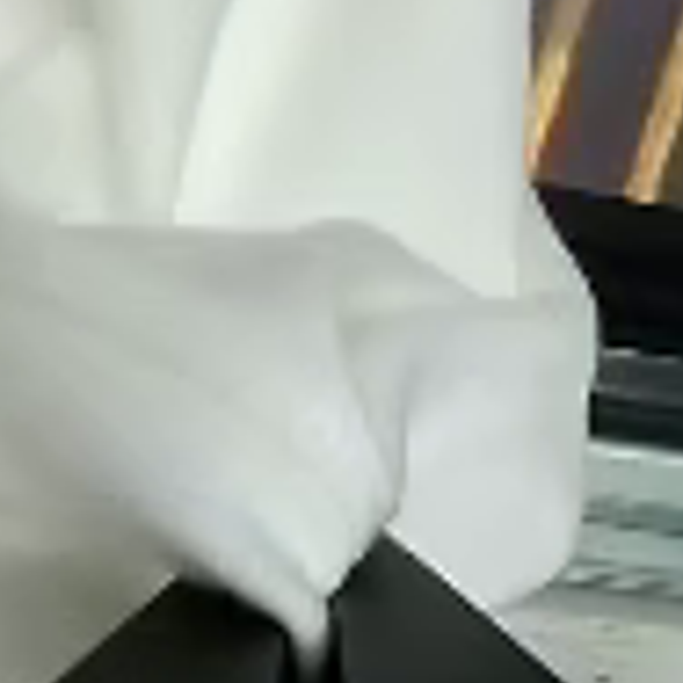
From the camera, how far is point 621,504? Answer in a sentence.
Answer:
That's 15.9in.
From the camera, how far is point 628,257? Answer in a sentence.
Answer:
That's 14.7in.
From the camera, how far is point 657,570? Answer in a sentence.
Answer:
That's 16.3in.
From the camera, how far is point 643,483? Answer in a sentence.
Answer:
That's 15.9in.
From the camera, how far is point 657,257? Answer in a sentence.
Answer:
That's 14.7in.
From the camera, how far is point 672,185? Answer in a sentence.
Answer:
That's 14.4in.
